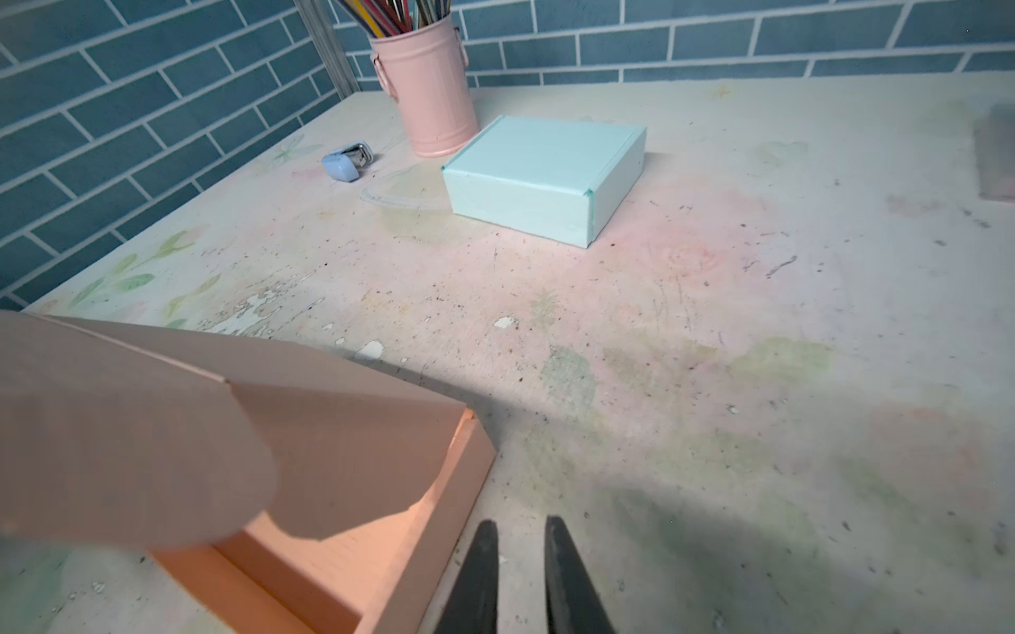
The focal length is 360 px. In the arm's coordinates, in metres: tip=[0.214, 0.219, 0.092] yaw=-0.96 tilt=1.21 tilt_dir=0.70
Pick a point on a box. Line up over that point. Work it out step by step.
Box: at (541, 177)
Where the gripper would land: (555, 590)
Error right in the image ≈ 0.016 m, ignoring height (the point only appears left of the landing spot because of the viewpoint)
Error up in the image ≈ 0.249 m
Image right, in the arm's axes = (cos(yaw), sin(yaw)) = (cos(-0.96), sin(-0.96)) = (0.574, -0.819)
Image up, in the arm's axes = (-sin(yaw), cos(yaw)) = (0.819, 0.574)
Move = error right × image right + error up × image up = 0.016 × (0.574, -0.819) + 0.249 × (0.819, 0.574) = (0.213, 0.130) m
Goal = tip + move = (0.214, 0.219) + (0.213, 0.130) = (0.427, 0.349) m
Length of the move = √(0.213² + 0.130²) = 0.250 m
Lined up before the move (within 0.02 m)? 0.250 ≥ 0.02, so no
